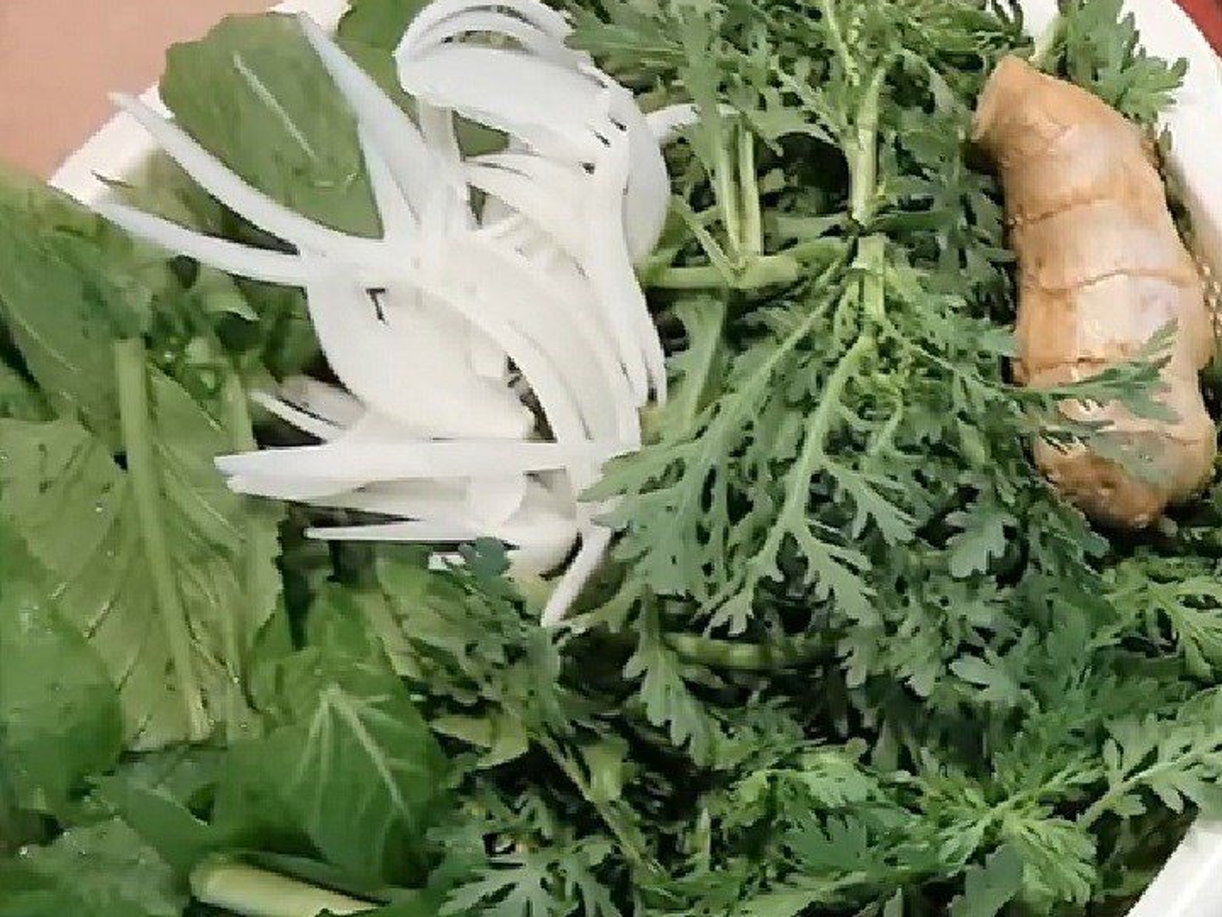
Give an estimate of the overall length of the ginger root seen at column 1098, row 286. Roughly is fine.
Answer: 9 centimeters.
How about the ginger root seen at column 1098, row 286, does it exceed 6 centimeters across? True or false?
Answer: False.
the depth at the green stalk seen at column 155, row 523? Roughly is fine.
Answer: 51 centimeters.
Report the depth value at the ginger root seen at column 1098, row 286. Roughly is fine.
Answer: 47 centimeters.
